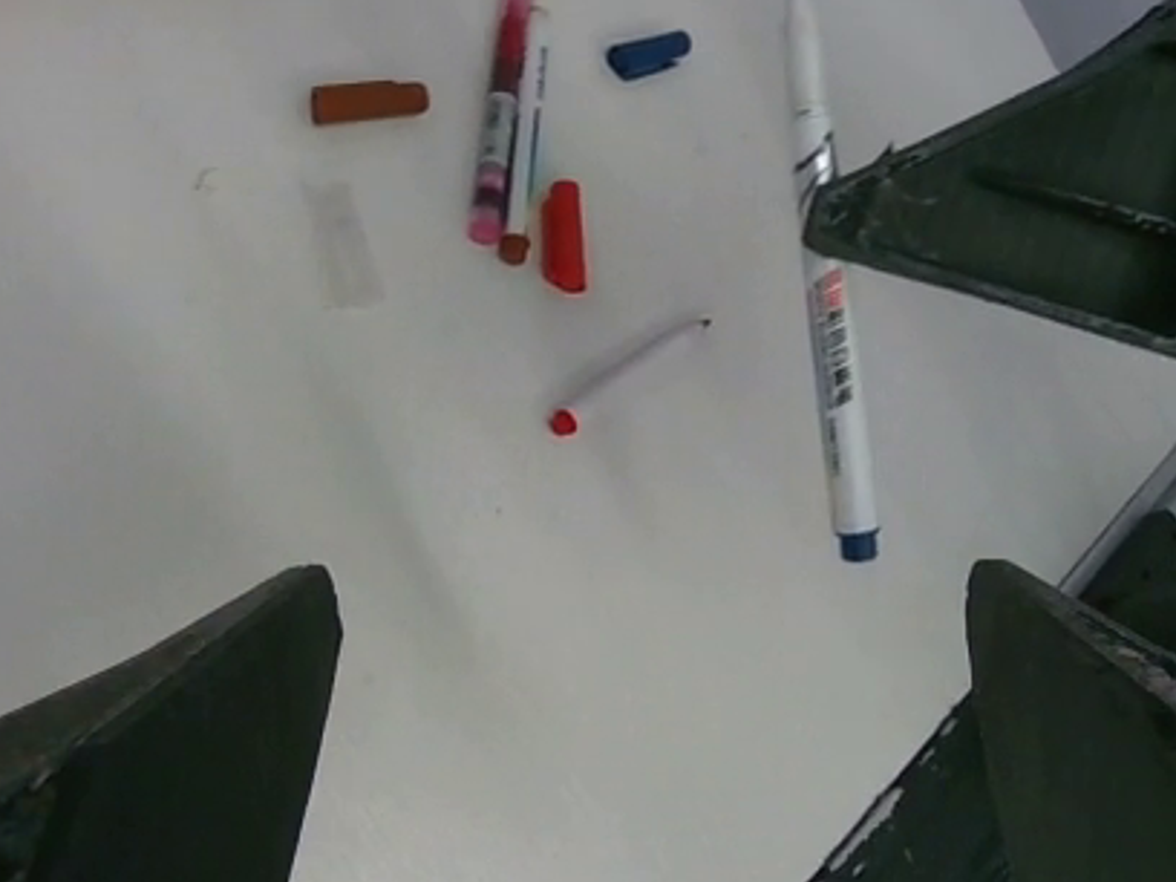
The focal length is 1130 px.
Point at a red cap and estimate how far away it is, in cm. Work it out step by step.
Pixel: (566, 263)
Edges: (564, 180), (564, 292)
Size in the image = 292 - 180 = 112 px
True size: about 4.2 cm
Depth = focal length * true size / size in the image = 1130 * 4.2 / 112 = 42.4 cm
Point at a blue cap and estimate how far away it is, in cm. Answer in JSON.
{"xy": [649, 56], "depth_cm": 45.2}
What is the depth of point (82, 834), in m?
0.084
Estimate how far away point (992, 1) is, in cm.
64.0
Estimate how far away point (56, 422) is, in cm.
29.7
